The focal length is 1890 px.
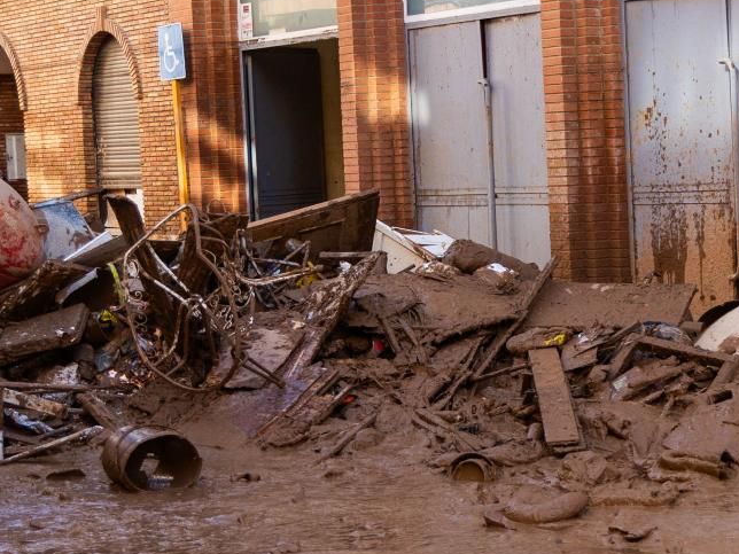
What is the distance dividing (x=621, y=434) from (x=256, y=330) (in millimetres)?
3154

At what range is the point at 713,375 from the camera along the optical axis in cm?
1101

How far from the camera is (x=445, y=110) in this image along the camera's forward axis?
657 inches

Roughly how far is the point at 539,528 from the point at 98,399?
16.0ft

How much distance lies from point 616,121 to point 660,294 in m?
2.91

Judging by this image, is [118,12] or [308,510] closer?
[308,510]

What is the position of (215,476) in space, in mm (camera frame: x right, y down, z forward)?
(-887, 1151, 10974)

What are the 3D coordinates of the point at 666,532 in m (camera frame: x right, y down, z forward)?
(1.35, 1.17, 8.57)

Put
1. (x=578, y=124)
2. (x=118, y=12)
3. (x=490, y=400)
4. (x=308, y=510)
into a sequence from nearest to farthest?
1. (x=308, y=510)
2. (x=490, y=400)
3. (x=578, y=124)
4. (x=118, y=12)

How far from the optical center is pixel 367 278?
13.1m

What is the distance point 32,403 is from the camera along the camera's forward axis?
41.3ft

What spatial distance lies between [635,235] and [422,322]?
2877 mm

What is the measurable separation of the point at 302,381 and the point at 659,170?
12.5ft

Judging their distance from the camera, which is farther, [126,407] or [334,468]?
[126,407]

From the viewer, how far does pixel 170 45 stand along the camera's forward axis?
19.4 m

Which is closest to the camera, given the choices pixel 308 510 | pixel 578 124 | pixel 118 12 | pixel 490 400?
pixel 308 510

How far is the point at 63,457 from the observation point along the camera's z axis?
12.0 metres

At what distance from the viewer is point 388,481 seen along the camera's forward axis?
10.5 meters

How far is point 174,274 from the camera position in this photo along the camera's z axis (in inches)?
509

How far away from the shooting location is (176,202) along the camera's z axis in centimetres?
2024

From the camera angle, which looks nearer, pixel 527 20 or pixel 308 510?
pixel 308 510

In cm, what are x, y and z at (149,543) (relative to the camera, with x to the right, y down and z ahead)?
(-106, 128, 920)

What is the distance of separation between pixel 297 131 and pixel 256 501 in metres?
10.1
